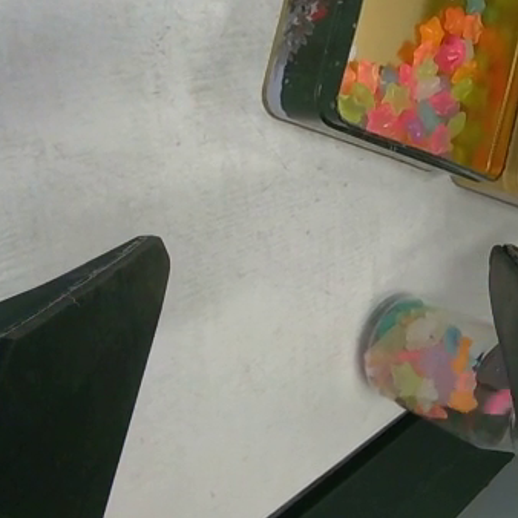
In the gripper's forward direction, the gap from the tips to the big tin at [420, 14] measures 0.25 m.
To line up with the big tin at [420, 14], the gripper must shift right.
